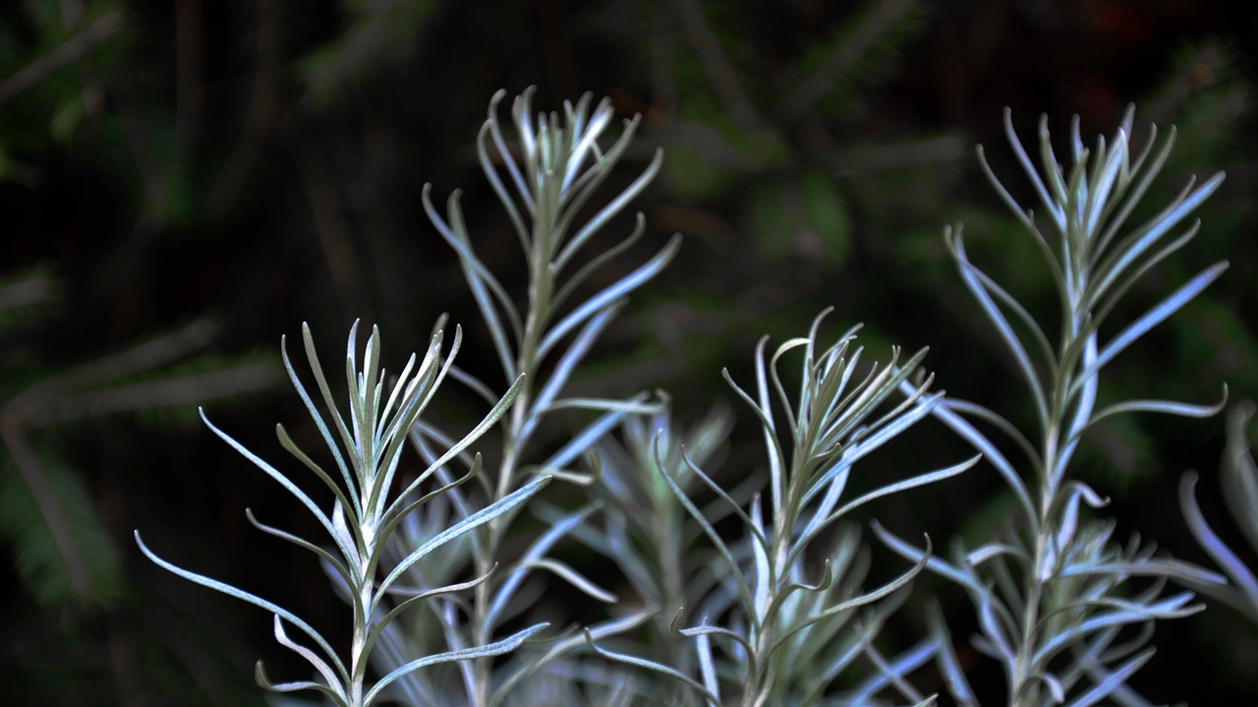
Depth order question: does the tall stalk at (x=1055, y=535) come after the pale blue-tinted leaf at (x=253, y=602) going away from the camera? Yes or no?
yes
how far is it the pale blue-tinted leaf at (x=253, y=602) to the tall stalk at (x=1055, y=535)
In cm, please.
14.6 cm
